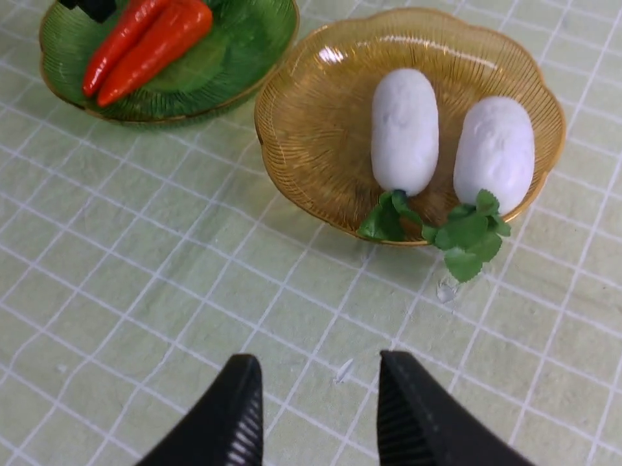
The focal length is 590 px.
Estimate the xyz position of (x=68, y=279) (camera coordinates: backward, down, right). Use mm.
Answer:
(-479, 38, -199)

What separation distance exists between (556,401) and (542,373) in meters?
0.021

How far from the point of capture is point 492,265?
462 mm

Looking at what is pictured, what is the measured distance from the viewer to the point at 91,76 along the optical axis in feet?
1.843

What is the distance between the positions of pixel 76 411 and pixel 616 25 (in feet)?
1.968

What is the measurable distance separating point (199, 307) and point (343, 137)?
20.2 cm

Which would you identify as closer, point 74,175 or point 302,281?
point 302,281

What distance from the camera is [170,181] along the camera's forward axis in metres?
0.523

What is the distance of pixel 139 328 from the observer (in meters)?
0.453

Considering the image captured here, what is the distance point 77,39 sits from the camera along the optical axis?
60.8 cm

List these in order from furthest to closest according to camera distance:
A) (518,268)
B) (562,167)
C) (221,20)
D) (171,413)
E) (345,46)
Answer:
(221,20) → (345,46) → (562,167) → (518,268) → (171,413)

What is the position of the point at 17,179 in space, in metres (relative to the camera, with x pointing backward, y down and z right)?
(-0.536, -0.049, -0.268)

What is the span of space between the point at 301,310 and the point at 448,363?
11.5 centimetres

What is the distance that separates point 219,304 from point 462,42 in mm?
321

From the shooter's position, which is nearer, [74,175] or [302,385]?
[302,385]

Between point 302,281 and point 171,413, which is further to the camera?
point 302,281

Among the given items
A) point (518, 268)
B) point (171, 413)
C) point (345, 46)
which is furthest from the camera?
point (345, 46)

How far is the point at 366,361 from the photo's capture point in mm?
429

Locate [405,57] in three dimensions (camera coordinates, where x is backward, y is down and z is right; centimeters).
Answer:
(-55.5, -16.4, 8.8)

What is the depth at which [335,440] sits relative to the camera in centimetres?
40.1

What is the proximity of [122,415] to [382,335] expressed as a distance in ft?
0.646

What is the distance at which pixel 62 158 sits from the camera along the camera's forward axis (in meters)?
0.546

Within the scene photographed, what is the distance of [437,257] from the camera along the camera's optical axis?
1.543ft
